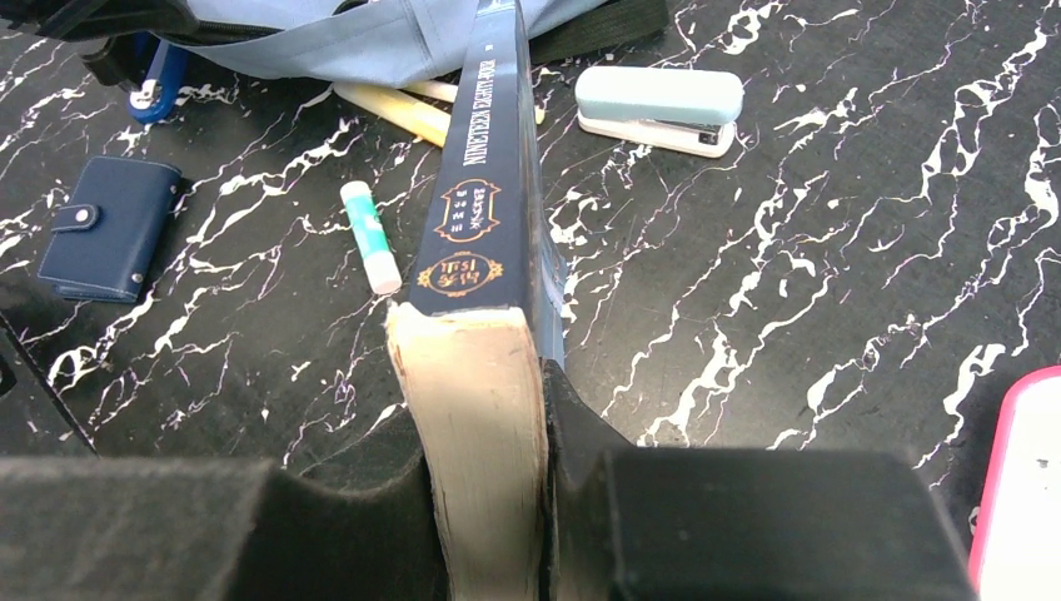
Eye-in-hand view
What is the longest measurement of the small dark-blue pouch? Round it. 4 inches
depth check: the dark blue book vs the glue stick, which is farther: the glue stick
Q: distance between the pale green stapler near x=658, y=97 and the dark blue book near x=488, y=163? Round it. 11 inches
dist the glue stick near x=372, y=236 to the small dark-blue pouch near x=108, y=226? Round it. 8 inches
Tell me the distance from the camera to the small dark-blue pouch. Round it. 15 inches
